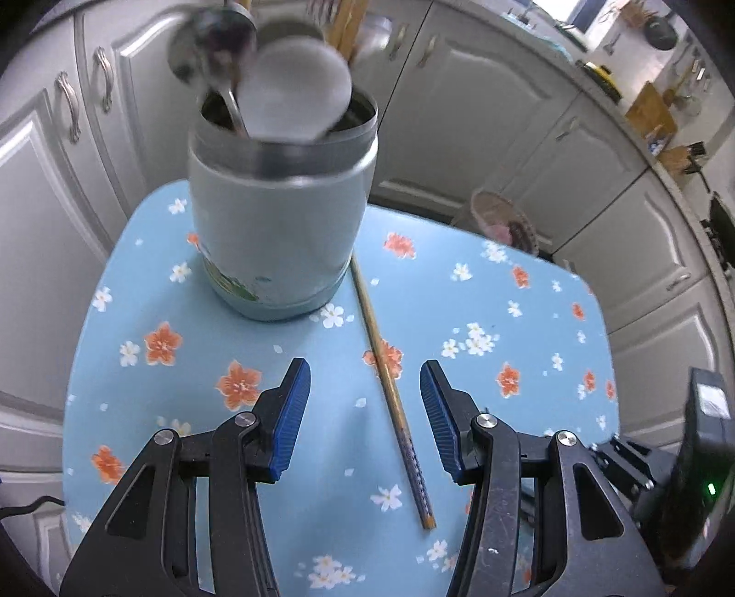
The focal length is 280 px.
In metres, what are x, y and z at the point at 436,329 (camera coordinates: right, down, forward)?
(0.058, 0.022, 0.219)

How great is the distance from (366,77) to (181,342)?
0.692m

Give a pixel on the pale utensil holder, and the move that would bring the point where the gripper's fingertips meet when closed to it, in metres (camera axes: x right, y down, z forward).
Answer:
(276, 230), offset (-0.036, -0.064, -0.019)

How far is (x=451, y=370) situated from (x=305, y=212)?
16.1cm

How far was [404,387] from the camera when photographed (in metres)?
0.191

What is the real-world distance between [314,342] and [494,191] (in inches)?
35.30

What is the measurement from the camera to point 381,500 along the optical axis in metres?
0.151

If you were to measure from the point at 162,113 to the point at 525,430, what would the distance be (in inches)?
28.22

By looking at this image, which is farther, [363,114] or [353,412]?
[353,412]

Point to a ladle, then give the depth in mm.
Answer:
(294, 92), 102 mm

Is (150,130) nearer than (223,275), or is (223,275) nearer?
(223,275)

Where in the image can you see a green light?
(710, 489)

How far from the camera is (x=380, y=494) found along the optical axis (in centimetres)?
15.3

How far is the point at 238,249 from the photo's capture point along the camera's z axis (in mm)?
120

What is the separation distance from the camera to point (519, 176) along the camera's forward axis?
757 mm

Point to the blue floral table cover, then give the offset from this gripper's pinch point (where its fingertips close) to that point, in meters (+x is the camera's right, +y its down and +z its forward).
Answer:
(528, 322), offset (0.170, -0.013, 0.124)

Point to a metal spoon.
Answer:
[212,51]

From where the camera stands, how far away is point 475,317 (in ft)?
0.774

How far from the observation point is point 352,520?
0.141m

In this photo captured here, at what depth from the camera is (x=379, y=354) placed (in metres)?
0.193

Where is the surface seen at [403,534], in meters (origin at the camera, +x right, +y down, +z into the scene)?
(0.027, 0.158, 0.142)

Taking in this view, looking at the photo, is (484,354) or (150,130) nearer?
(484,354)
